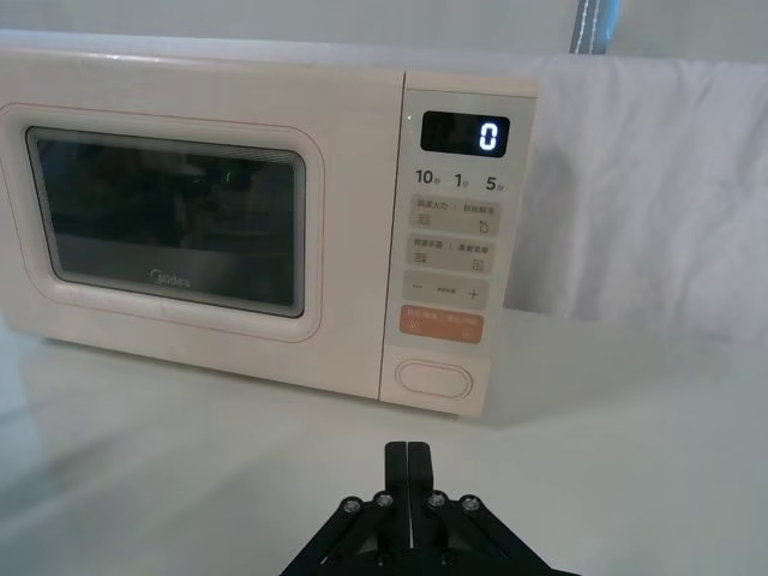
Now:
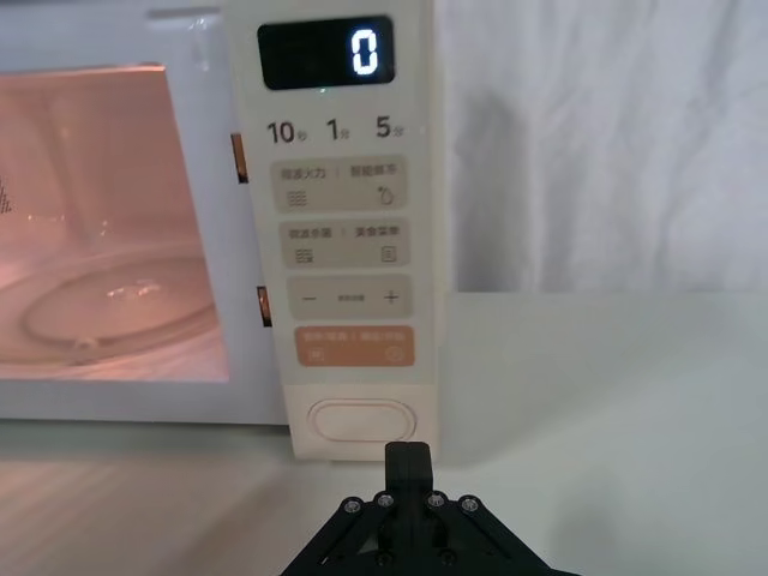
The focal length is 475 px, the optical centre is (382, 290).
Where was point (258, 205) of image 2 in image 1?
[398, 220]
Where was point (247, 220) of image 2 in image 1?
[388, 228]
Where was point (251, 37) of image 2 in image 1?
[419, 117]
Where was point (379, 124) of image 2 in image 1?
[489, 181]
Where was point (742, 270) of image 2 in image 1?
[750, 328]
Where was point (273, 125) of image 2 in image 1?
[419, 171]
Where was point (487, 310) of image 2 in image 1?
[526, 324]
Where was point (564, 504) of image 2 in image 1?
[569, 462]
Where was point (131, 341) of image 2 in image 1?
hidden
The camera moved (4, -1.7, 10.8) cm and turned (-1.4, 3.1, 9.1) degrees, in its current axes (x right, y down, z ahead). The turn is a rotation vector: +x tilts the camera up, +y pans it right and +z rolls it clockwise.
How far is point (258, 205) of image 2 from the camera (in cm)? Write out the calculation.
Same point in image 1: (398, 220)
Lens distortion: small
Without the rotation = (398, 220) rotated by (1.4, -3.1, -9.1) degrees = (360, 209)
Shift in x = 360 − 258 = 102 px
Pixels from centre = 360 − 382 = -22 px
Depth = (focal length × move right − pixels from centre × move ahead) / shift = (475 × 4 − (-22) × 10.8) / 102 = (1900 − (-237.6)) / 102 = 2137.6 / 102 = 21.0 cm
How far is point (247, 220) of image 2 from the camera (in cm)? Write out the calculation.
Same point in image 1: (388, 228)
Lens distortion: small
Without the rotation = (388, 228) rotated by (1.4, -3.1, -9.1) degrees = (352, 218)
Shift in x = 352 − 247 = 105 px
Pixels from centre = 352 − 382 = -30 px
Depth = (focal length × move right − pixels from centre × move ahead) / shift = (475 × 4 − (-30) × 10.8) / 105 = (1900 − (-324)) / 105 = 2224 / 105 = 21.2 cm
